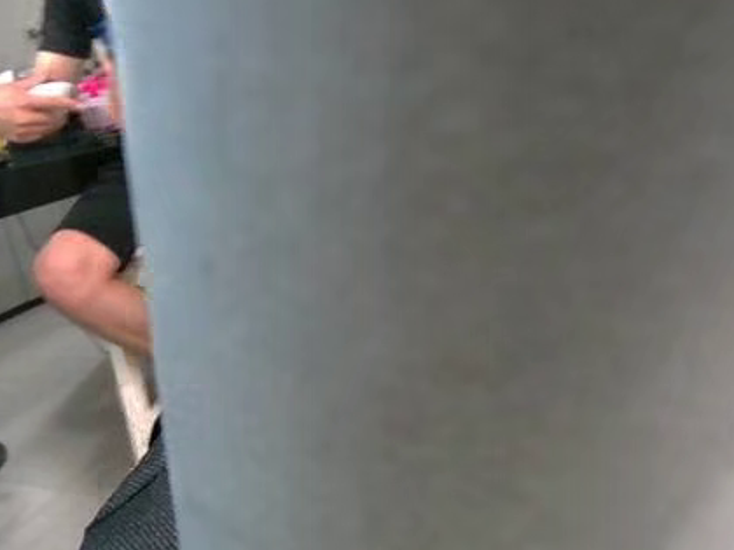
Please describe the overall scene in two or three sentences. A large, blurry grey surface very close to the camera blocks most of the view. Along the left edge, someone in dark shorts appears to be seated beside a dark table, and a hand there is holding a whitish object. A pale grey floor and some dark textured fabric can be seen lower down on the left.
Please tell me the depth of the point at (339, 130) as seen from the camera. roughly 1.8 in
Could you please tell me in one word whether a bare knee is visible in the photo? Yes
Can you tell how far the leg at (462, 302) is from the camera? roughly 1.9 in
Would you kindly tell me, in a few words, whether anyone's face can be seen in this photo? No, no face is visible.
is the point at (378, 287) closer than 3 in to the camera yes
